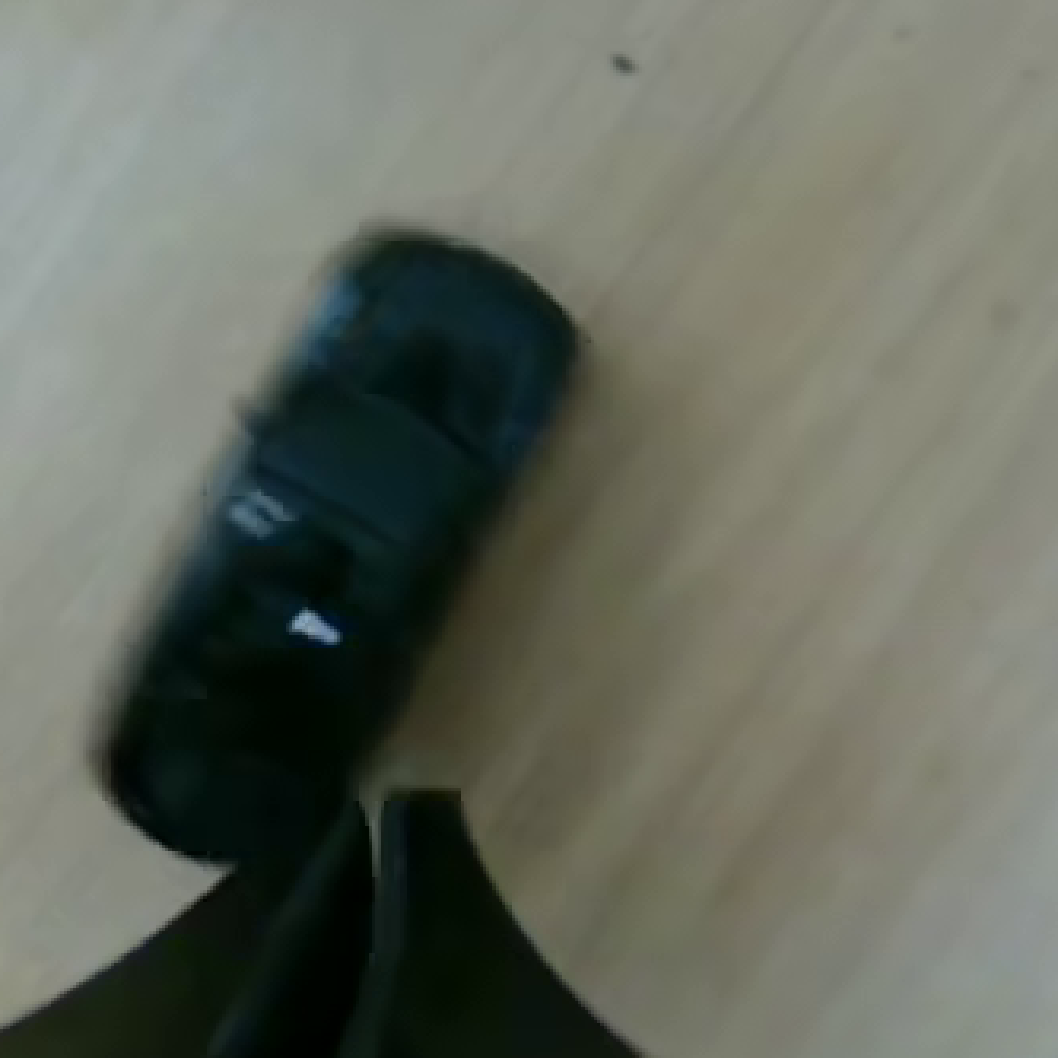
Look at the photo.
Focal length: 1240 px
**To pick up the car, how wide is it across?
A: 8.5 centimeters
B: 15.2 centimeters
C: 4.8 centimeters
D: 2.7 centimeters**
D

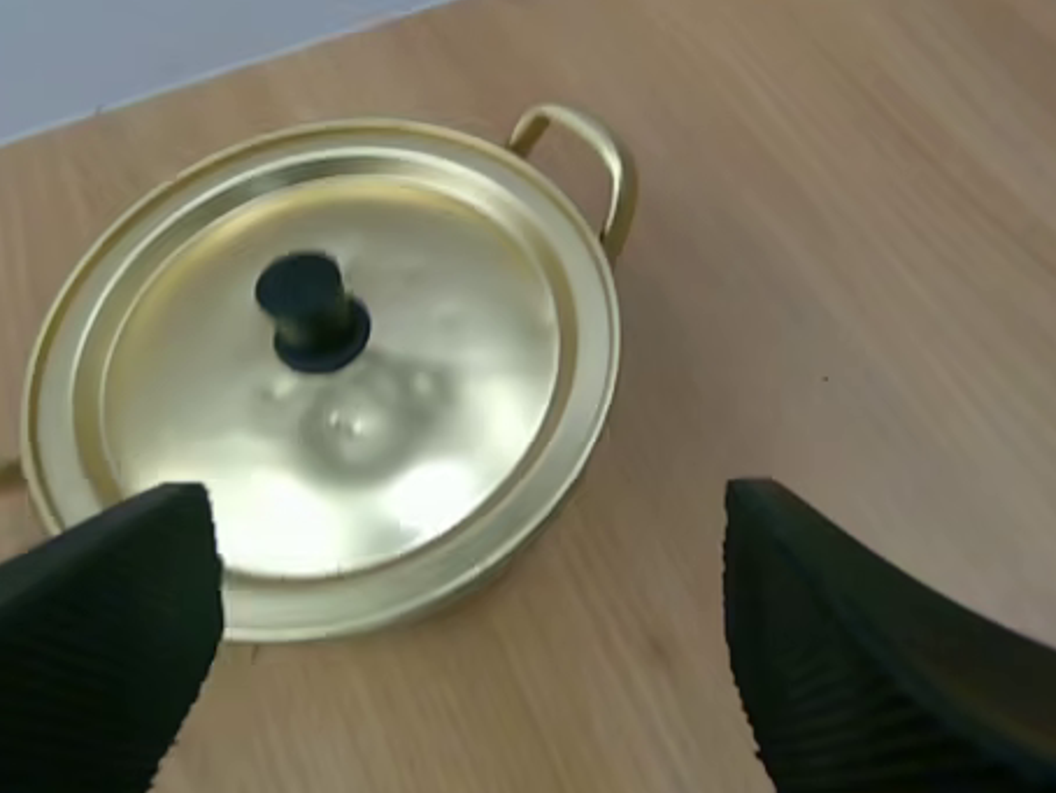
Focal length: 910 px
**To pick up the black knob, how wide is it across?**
2.2 centimeters

